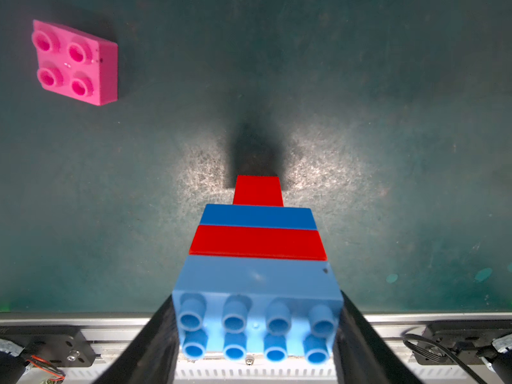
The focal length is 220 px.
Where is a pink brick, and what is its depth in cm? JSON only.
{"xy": [77, 63], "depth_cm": 11.5}
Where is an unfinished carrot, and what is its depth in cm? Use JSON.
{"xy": [258, 242], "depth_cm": 8.9}
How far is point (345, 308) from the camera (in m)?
0.073
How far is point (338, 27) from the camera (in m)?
0.121
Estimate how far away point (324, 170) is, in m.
0.159
